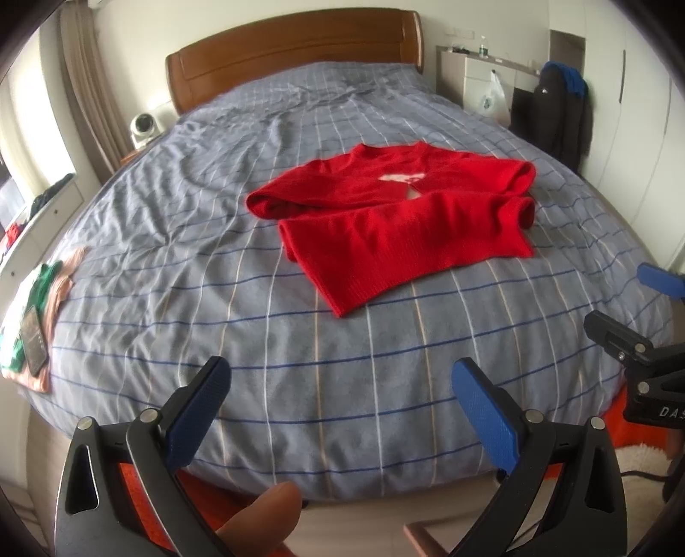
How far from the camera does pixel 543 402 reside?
0.621 ft

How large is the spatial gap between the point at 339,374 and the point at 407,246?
0.500 ft

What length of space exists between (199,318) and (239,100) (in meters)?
1.424

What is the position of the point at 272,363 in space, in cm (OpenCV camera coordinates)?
(-6.3, 7.3, 23.3)

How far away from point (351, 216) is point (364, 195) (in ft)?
0.271

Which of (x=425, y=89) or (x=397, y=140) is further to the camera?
(x=425, y=89)

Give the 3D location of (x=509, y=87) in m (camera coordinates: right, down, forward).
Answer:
(1.121, -1.305, 1.105)

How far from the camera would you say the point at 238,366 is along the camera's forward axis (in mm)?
233

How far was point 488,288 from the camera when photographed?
0.835 feet

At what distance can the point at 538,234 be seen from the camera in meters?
0.312

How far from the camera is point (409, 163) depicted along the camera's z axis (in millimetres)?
437

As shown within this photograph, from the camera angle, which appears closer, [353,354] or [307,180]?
[353,354]

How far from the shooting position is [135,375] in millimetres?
226

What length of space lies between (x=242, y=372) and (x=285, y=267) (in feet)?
0.426

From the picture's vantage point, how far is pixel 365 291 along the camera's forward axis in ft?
0.859

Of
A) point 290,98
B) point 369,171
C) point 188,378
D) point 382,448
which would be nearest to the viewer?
point 382,448

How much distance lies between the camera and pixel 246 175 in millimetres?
477
